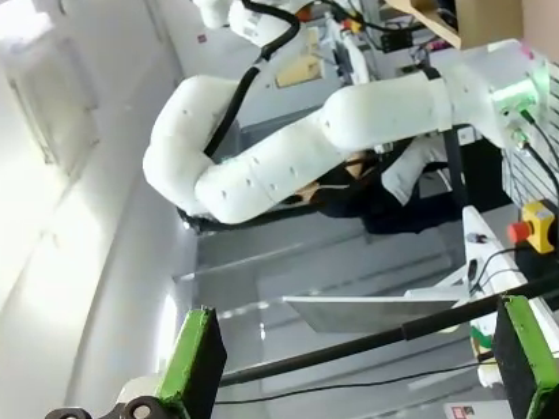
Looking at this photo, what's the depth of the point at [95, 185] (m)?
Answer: 3.184
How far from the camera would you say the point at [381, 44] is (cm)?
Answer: 225.8
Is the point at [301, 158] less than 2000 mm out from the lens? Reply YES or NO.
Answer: YES.
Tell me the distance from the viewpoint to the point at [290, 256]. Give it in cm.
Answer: 427.6
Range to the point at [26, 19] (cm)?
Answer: 265.4
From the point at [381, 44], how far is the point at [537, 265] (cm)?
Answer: 165.6
